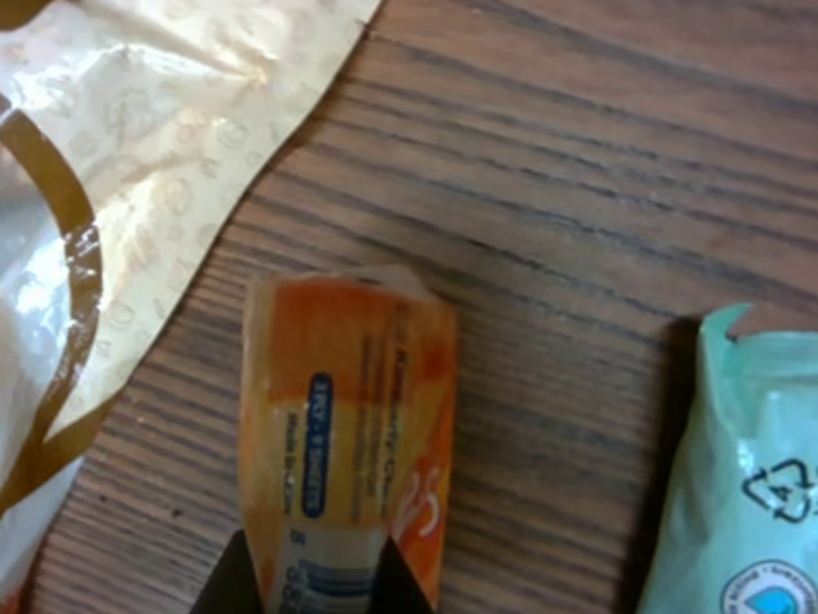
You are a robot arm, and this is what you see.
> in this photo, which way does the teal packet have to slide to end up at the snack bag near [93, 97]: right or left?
left
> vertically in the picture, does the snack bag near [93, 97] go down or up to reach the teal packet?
down
